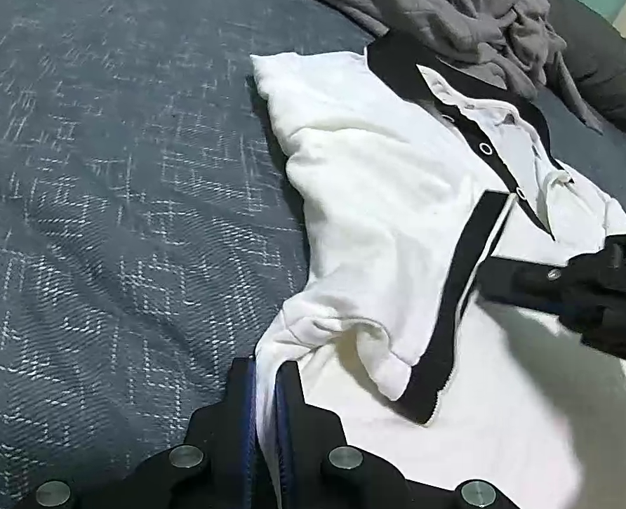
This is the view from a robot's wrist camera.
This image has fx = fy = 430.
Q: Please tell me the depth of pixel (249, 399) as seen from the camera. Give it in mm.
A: 99 mm.
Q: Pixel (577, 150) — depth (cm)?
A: 53.2 cm.
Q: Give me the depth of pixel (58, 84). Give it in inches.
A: 6.7 in.
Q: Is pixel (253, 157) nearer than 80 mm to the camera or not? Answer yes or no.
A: No.
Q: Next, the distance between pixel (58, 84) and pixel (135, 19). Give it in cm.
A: 9.8 cm.
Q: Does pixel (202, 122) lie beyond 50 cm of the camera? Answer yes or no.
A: No.
